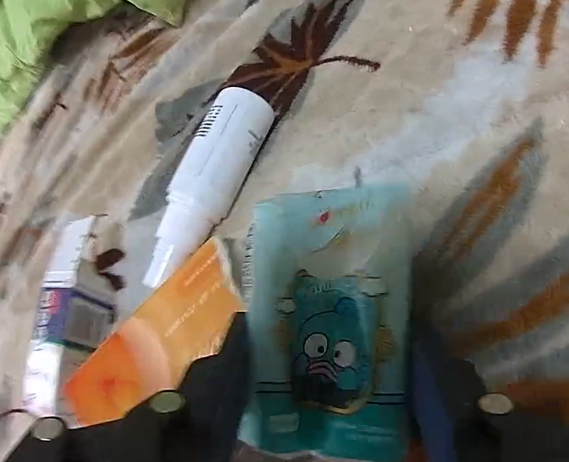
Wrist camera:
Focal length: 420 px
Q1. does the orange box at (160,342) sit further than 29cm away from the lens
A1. nope

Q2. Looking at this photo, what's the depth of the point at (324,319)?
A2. 10.8cm

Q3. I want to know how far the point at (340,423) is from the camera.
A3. 10.3cm

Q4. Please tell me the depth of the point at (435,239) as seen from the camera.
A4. 12.8cm

